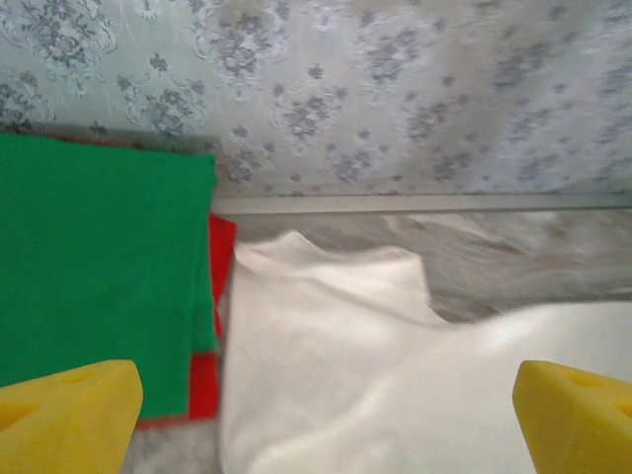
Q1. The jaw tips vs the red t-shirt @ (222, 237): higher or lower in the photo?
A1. lower

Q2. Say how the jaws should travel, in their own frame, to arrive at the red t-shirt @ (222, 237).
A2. left by 0.096 metres, down by 0.084 metres, forward by 0.257 metres

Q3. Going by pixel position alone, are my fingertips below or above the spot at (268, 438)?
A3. above

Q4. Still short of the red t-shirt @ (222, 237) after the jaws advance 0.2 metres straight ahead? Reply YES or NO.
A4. YES

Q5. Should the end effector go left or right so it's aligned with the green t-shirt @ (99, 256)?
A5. left

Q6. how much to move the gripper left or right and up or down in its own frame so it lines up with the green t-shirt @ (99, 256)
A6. left by 0.162 metres, down by 0.059 metres

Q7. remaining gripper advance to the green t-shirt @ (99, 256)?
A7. 0.173 metres

